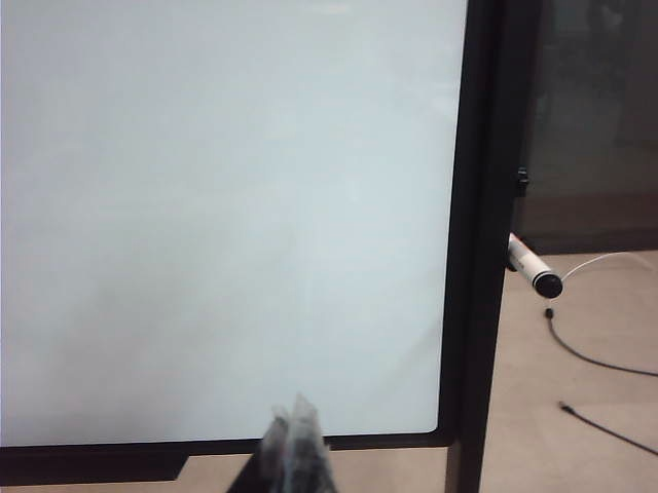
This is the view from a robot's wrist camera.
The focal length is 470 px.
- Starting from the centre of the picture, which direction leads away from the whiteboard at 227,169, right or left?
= right
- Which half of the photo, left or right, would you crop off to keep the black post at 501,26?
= left
